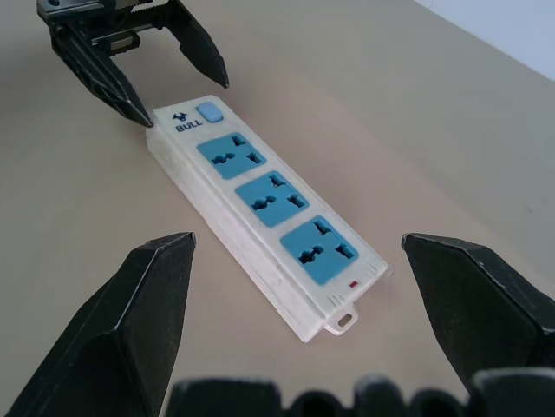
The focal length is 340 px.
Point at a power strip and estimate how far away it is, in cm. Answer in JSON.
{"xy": [309, 262], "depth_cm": 19.2}
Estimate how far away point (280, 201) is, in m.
0.211
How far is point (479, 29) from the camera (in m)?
0.481
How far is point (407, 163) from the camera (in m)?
0.313
